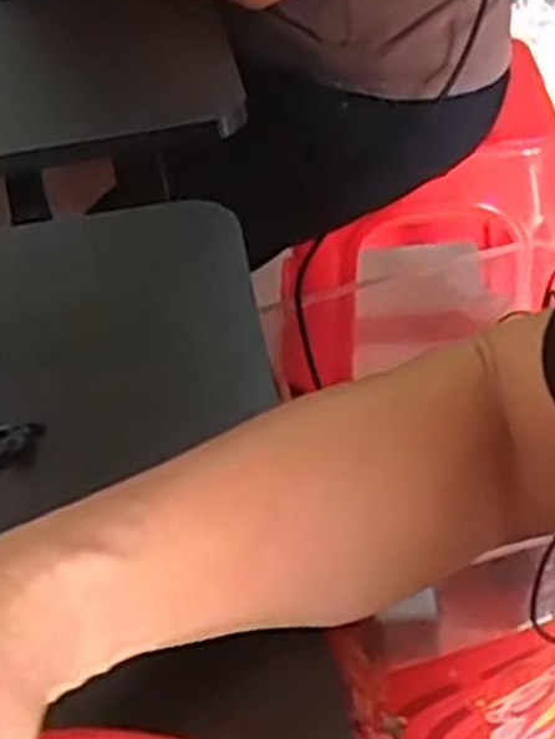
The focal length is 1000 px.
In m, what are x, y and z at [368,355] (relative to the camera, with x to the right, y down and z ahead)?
(0.138, -0.023, 1.535)

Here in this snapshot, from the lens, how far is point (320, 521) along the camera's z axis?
1.026 feet

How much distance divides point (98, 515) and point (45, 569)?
0.085ft

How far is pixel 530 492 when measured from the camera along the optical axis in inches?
14.51

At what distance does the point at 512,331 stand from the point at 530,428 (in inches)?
1.58

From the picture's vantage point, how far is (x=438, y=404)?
1.144 ft

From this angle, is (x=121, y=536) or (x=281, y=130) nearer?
(x=121, y=536)

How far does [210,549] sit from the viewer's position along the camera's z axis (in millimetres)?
294

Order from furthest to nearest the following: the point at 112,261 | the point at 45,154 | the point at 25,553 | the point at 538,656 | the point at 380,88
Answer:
the point at 380,88, the point at 538,656, the point at 45,154, the point at 112,261, the point at 25,553

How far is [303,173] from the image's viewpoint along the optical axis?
933 mm

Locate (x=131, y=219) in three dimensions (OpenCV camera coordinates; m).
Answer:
(-0.079, -0.081, 0.530)

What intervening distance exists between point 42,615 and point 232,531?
64mm

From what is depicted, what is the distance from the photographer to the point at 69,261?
0.505 meters

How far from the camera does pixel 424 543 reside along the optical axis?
0.342 metres

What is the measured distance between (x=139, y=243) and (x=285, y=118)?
0.433m

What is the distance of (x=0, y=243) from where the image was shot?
1.670 ft

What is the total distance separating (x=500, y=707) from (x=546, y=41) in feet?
4.338

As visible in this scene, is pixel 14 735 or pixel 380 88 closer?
pixel 14 735

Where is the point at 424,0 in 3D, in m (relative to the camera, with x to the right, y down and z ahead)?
(0.139, -0.345, 0.914)

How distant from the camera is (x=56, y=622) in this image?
0.259 m

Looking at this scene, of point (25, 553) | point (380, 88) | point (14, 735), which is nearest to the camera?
point (14, 735)

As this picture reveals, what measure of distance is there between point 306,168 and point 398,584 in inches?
25.34

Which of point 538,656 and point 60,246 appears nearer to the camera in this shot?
point 60,246
